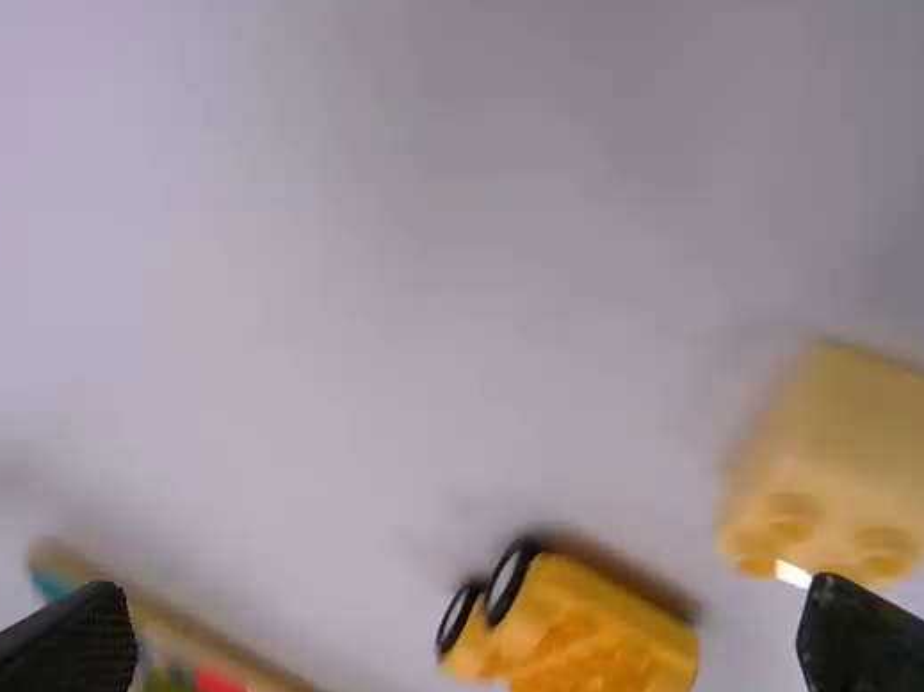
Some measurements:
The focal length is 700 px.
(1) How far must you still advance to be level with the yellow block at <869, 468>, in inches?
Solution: 1.0
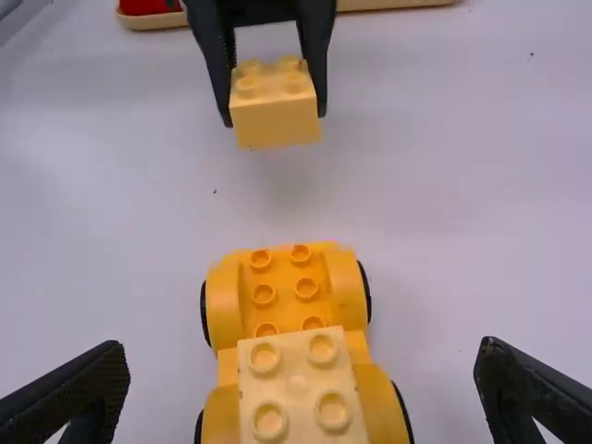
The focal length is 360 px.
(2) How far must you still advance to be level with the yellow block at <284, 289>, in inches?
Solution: 1.7
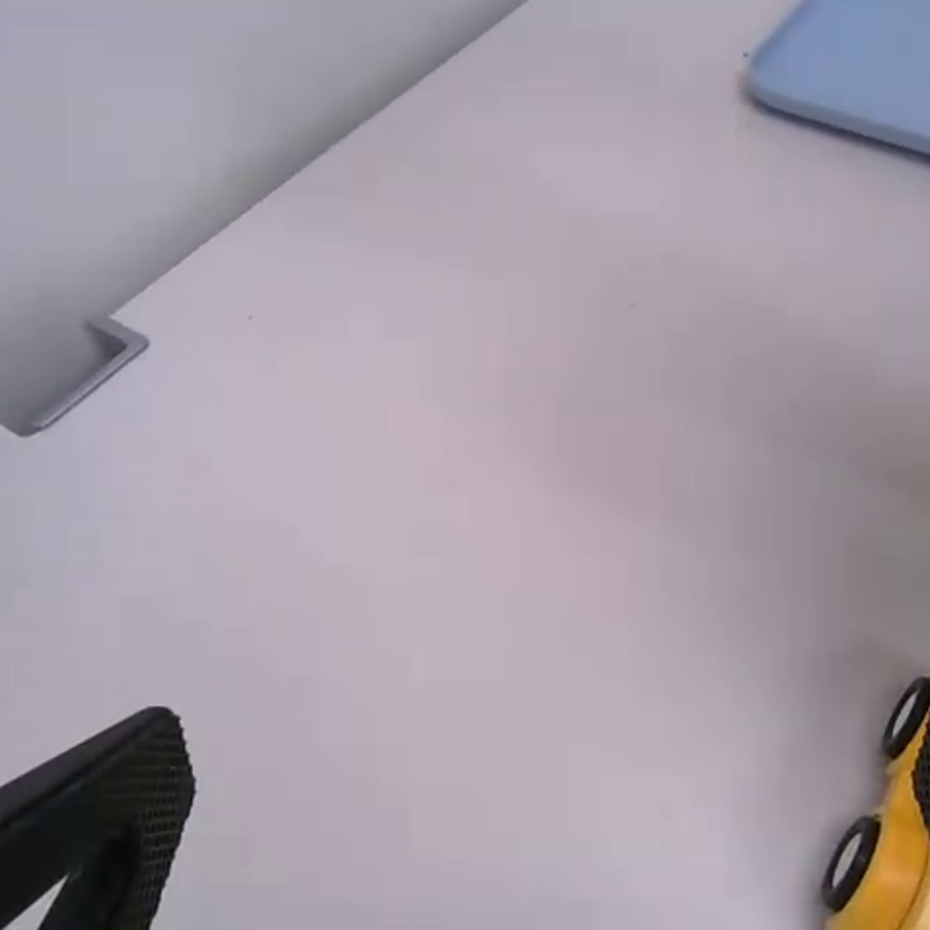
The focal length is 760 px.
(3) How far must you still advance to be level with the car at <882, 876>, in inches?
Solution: 2.2
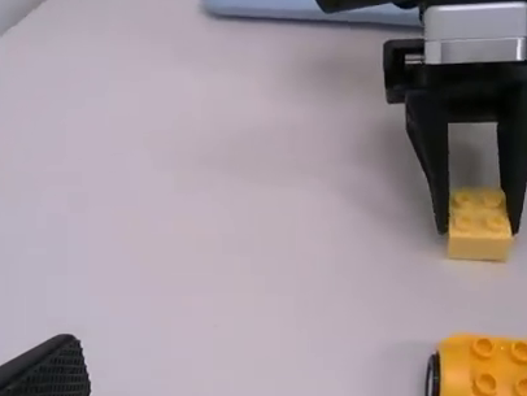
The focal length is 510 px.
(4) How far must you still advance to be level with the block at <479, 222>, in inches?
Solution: 6.5
